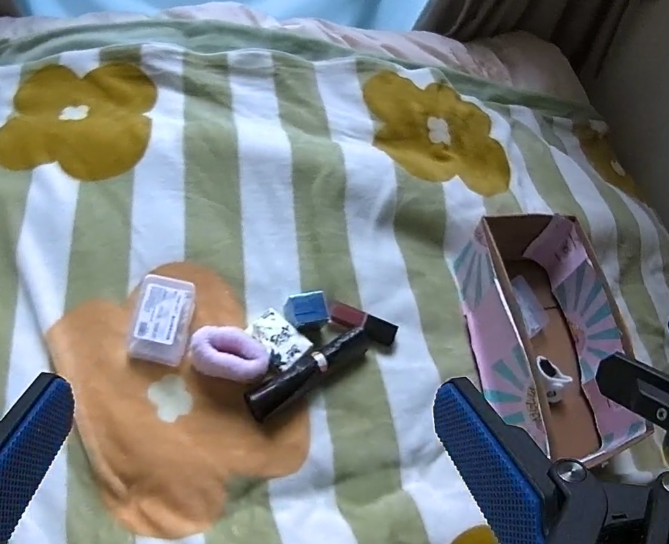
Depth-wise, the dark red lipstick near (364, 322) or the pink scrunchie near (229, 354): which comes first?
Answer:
the pink scrunchie
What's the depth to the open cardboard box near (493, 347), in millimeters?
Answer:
484 millimeters
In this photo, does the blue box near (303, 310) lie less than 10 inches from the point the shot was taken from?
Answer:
no
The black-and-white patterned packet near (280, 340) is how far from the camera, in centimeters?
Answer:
44.4 centimeters
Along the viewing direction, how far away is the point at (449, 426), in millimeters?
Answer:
107 millimeters
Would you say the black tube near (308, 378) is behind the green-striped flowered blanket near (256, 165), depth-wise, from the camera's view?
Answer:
no
